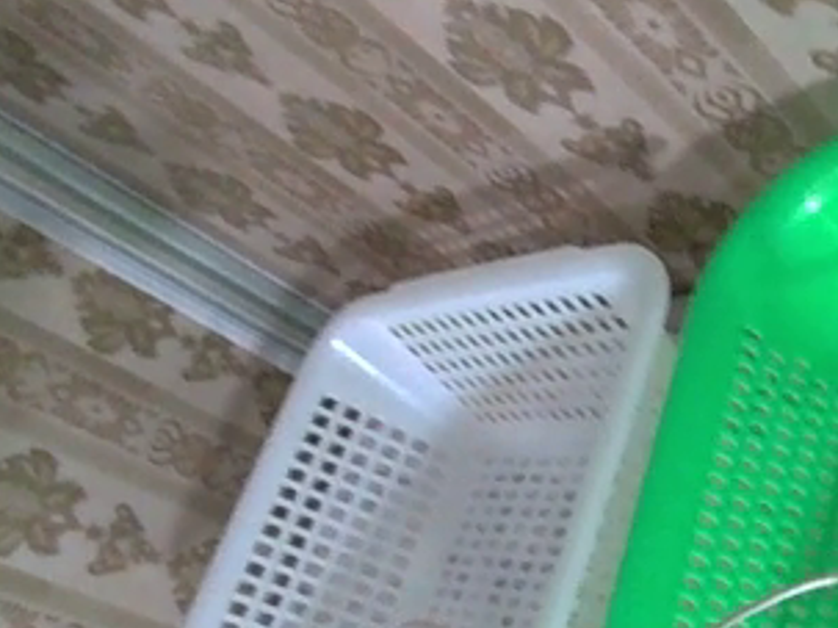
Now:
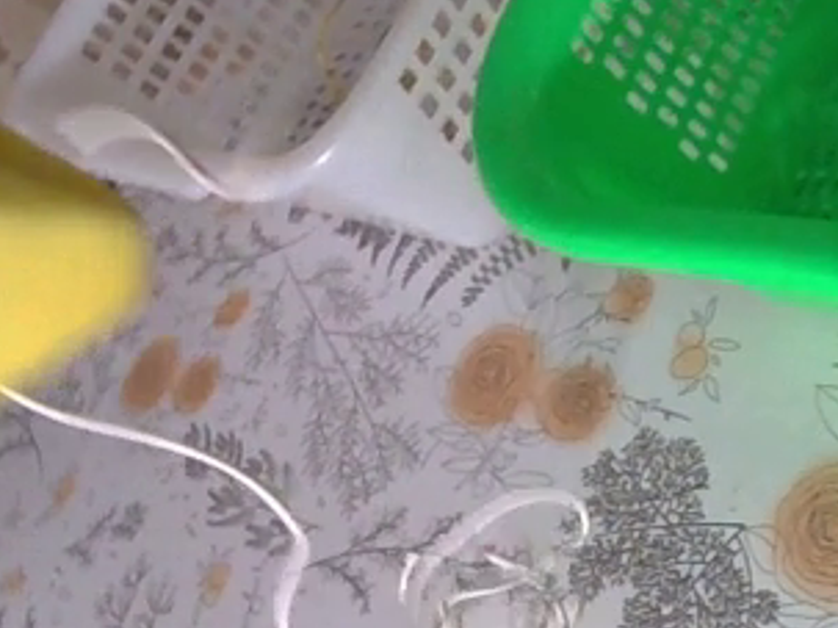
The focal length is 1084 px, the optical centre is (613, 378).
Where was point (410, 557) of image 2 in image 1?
out of view
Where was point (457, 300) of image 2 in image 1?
out of view
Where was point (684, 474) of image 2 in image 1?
out of view
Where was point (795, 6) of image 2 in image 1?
out of view
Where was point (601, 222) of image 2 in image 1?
out of view
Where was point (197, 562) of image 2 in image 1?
out of view
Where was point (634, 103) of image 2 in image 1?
out of view
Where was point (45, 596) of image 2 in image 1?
out of view
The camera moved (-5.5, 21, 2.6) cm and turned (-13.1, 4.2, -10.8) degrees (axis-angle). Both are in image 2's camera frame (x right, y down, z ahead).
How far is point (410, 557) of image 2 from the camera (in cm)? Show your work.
Match in image 1: out of view, so can't triangulate
Depth ≈ 36.7 cm
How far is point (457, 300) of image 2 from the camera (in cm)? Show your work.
Match in image 1: out of view, so can't triangulate
Depth ≈ 41.3 cm
